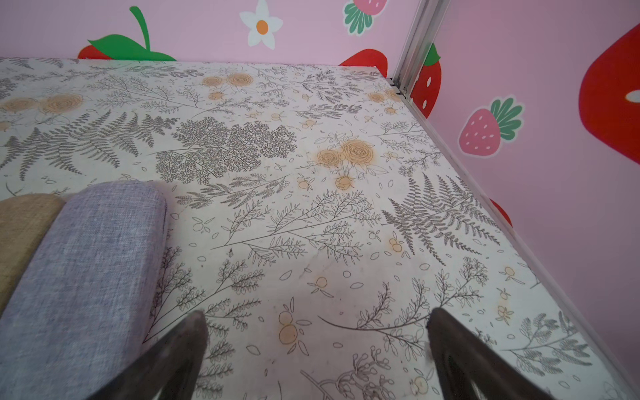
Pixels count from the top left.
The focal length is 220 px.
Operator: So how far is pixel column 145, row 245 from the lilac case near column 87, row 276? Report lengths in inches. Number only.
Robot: 1.4
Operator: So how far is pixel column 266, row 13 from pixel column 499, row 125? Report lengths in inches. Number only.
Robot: 15.3
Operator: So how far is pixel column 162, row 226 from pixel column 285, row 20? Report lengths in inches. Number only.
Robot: 14.3
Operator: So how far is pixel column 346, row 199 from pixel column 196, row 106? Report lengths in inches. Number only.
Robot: 8.4
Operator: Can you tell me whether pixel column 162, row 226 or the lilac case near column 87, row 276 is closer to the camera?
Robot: lilac case near column 87, row 276
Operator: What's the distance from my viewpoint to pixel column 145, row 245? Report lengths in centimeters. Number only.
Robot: 16.8
